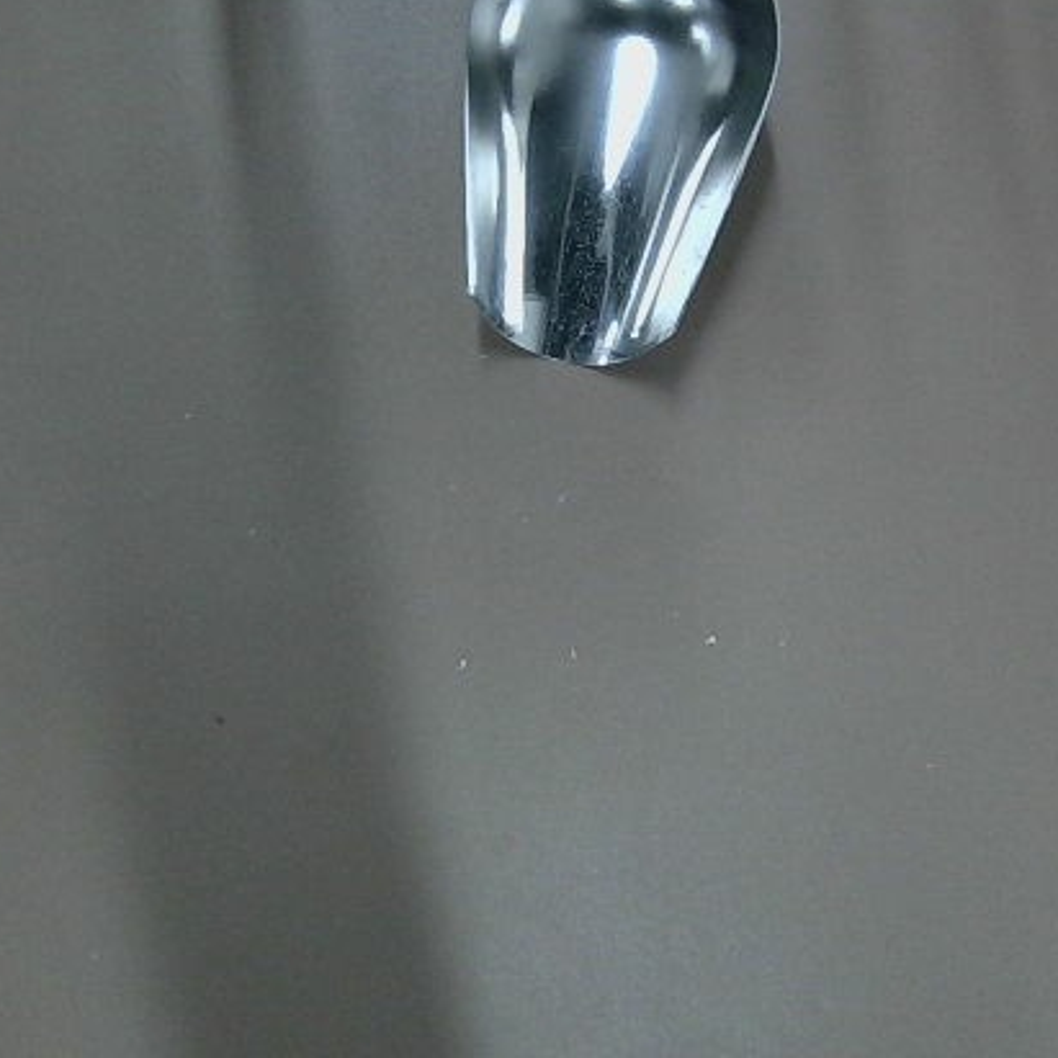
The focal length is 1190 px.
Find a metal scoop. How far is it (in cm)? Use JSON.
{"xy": [626, 14], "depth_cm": 37.1}
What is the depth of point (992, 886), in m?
0.39
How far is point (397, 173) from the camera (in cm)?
39.8
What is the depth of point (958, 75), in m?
0.41
